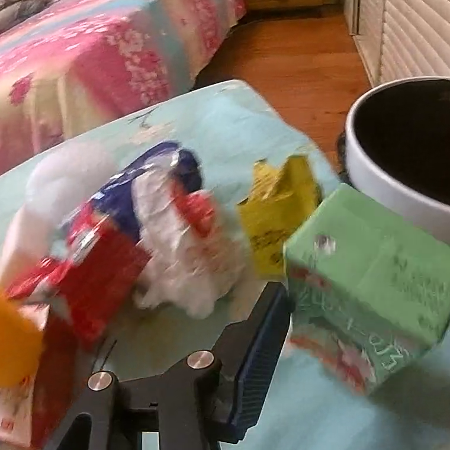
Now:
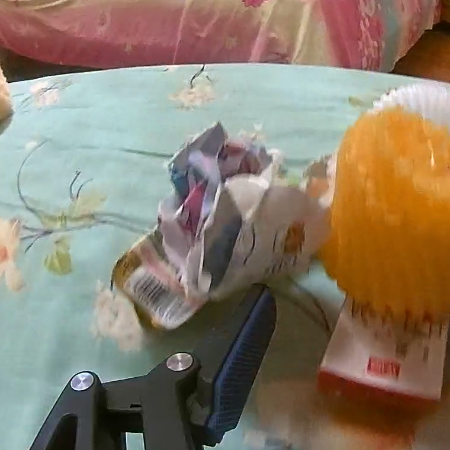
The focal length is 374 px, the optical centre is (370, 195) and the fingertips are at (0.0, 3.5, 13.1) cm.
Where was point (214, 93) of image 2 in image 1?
out of view
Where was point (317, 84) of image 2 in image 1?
[38, 170]
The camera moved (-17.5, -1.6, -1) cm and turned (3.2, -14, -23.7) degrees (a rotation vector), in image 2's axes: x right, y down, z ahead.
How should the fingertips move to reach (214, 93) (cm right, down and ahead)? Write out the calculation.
In image 1: out of view, so can't triangulate
Depth ~ 30.7 cm
Right of the camera ~ -14.1 cm
Down from the camera ~ -9.2 cm
From the fingertips = (right, down, depth) - fingertips = (-14.1, -9.2, 30.7) - (0.0, 3.5, 13.1) = (-14.1, -12.7, 17.6) cm
If I closed now, would that point be between the fingertips? no
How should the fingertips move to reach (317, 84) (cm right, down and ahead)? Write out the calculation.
In image 1: (38, 170)
Lens distortion: too large to triangulate
Depth ~ 34.4 cm
Right of the camera ~ -5.1 cm
Down from the camera ~ -10.7 cm
From the fingertips = (right, down, depth) - fingertips = (-5.1, -10.7, 34.4) - (0.0, 3.5, 13.1) = (-5.1, -14.2, 21.3) cm
If I closed now, would that point be between the fingertips? no
